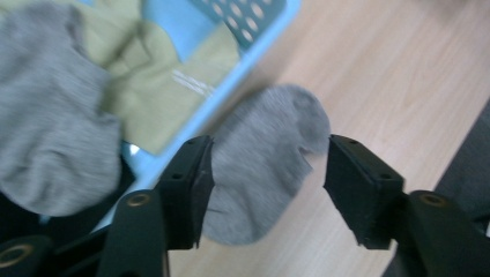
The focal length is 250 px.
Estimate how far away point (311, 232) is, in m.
0.215
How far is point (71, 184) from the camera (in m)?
0.162
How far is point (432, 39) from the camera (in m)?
0.255
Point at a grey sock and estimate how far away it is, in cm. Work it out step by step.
Position in the image: (276, 127)
Opposite edges: (204, 234), (308, 92)
Size in the image = sqrt((308 - 204)**2 + (234 - 92)**2) = 176 px
Actual size ~ 13.9 cm
Depth = focal length * actual size / size in the image = 250 * 13.9 / 176 = 19.7 cm
